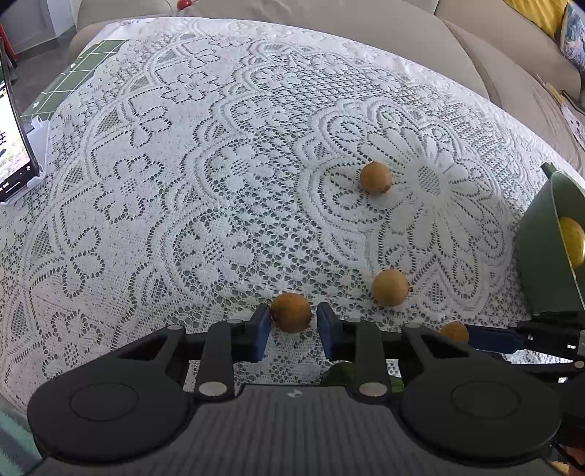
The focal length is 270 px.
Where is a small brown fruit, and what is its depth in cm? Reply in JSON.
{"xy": [291, 314], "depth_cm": 15.5}
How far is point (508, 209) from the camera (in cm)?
25.6
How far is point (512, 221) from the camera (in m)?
0.250
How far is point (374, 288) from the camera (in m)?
0.176
